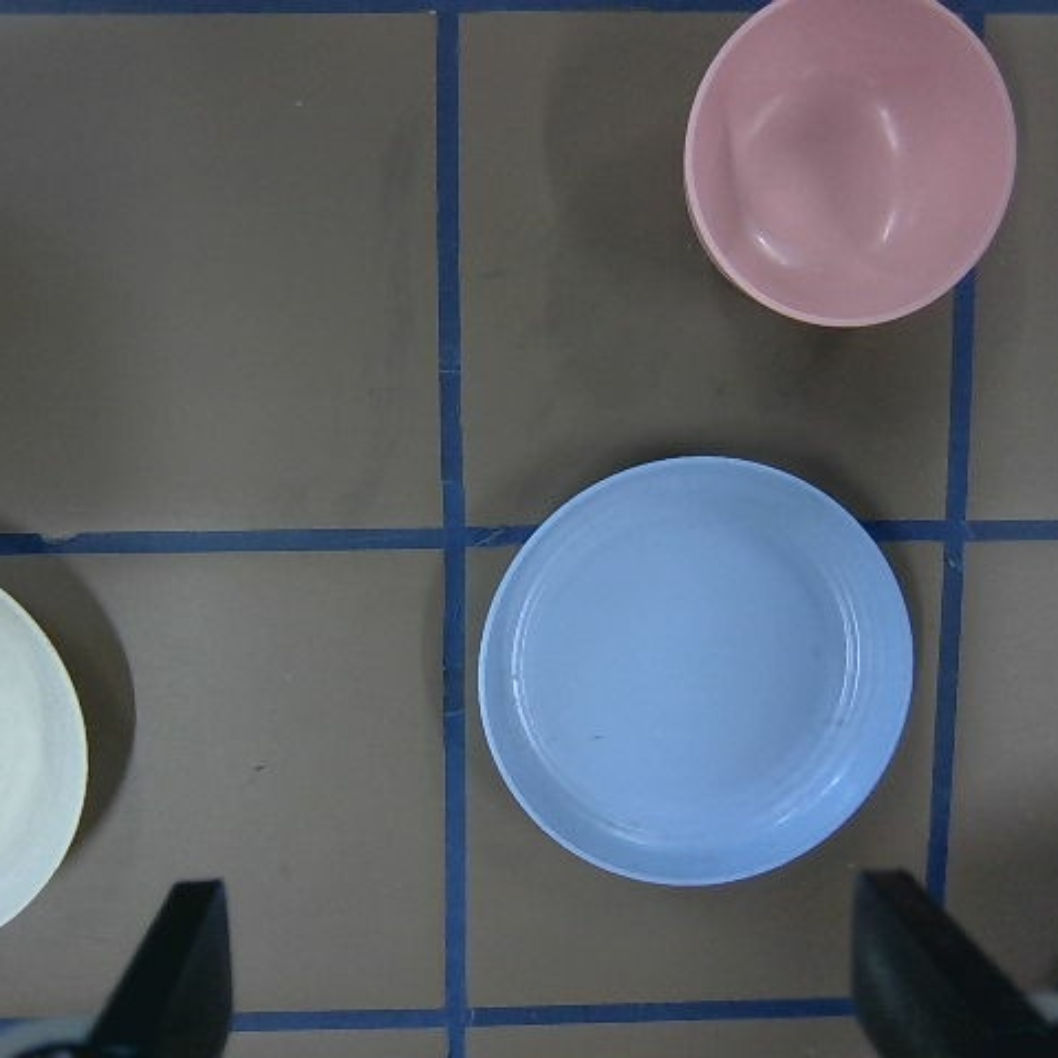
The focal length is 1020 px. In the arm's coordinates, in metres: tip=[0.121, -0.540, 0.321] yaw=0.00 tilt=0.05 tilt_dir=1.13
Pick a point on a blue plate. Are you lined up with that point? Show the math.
Blue plate: at (697, 668)
Going straight down, the gripper lands at: (473, 614)
Gap right in the picture ≈ 0.108 m
Gap up in the picture ≈ -0.029 m
Picture right, in the arm's axes = (cos(yaw), sin(yaw)) = (cos(0.00), sin(0.00)) = (1.000, 0.000)
Picture up, in the arm's axes = (-sin(yaw), cos(yaw)) = (0.000, 1.000)
Move = gap right * picture right + gap up * picture up = 0.108 * (1.000, 0.000) + (-0.029) * (0.000, 1.000) = (0.108, -0.029) m
Target = tip + move = (0.121, -0.540) + (0.108, -0.029) = (0.229, -0.569) m
Length of the move = sqrt(0.108^2 + (-0.029)^2) = 0.112 m
Lined up (within 0.02 m)? 0.112 >= 0.02, so no
